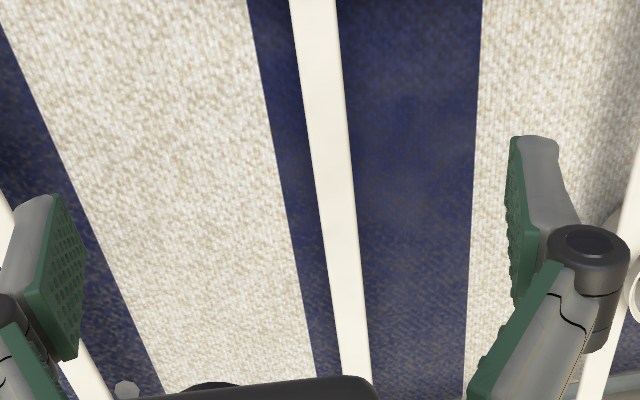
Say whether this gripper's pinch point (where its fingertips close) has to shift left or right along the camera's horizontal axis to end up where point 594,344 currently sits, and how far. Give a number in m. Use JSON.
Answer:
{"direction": "right", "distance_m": 0.071}

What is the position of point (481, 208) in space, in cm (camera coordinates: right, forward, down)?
(12.7, 38.6, 0.7)

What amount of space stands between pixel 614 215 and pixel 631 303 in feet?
0.228

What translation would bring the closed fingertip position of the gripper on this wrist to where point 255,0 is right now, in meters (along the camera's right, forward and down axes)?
(-0.028, 0.134, -0.118)

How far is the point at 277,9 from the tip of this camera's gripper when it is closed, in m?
0.179

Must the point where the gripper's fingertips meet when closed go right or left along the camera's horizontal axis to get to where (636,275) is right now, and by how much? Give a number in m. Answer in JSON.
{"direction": "right", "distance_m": 0.244}

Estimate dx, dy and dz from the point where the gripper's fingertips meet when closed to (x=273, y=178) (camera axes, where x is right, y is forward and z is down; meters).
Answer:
(-0.024, 0.197, -0.014)

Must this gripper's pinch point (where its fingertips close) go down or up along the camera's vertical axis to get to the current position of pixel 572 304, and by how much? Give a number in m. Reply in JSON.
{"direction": "down", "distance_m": 0.022}

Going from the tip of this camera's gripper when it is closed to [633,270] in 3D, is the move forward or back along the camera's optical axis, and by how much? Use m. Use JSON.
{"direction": "forward", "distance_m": 0.207}

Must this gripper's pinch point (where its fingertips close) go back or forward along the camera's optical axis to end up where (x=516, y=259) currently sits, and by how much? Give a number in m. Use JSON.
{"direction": "back", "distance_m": 0.037}

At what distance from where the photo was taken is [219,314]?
41.8cm

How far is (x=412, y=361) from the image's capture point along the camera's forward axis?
47.2cm

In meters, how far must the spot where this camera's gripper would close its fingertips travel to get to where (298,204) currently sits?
0.210

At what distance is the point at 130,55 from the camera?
0.302 metres

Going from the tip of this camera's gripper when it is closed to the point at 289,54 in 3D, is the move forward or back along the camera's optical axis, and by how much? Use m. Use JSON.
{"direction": "forward", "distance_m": 0.152}

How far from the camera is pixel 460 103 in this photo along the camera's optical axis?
338 millimetres

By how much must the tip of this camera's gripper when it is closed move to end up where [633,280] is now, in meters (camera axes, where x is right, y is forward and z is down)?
(0.244, 0.207, 0.061)

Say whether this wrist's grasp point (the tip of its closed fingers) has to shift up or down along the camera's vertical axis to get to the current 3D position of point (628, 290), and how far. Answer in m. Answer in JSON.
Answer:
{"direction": "down", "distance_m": 0.070}
